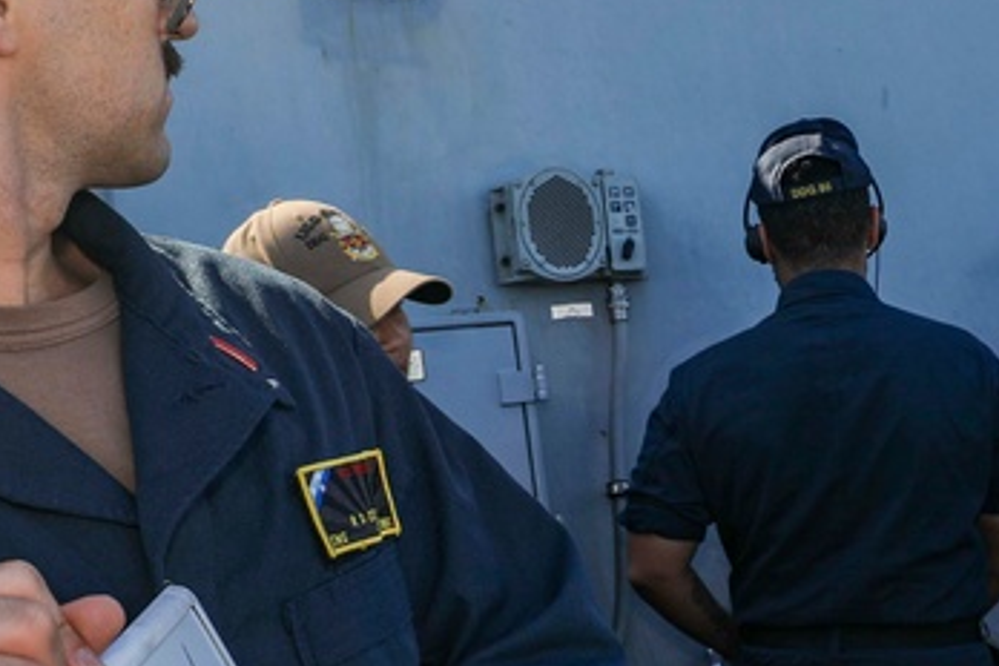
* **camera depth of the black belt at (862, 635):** 2.84 meters
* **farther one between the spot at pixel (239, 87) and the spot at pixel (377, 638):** The spot at pixel (239, 87)
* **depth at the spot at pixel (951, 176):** 3.36 meters
